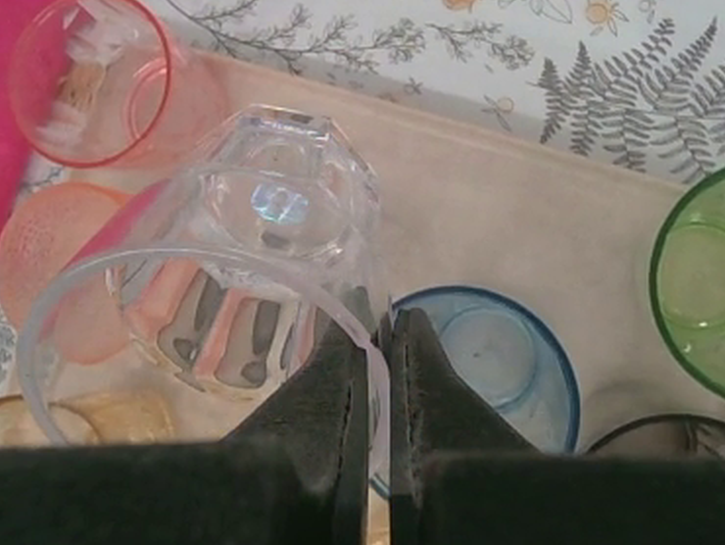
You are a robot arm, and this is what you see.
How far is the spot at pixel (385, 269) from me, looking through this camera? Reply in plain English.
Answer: Close to 41.4 cm.
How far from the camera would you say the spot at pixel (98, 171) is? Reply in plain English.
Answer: Maybe 44.9 cm.
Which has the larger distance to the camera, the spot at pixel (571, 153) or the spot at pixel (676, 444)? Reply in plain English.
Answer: That's the spot at pixel (571, 153).
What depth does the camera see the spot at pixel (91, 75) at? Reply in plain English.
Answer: I'd estimate 45.5 cm.
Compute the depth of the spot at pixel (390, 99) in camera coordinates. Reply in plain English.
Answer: Around 41.4 cm.
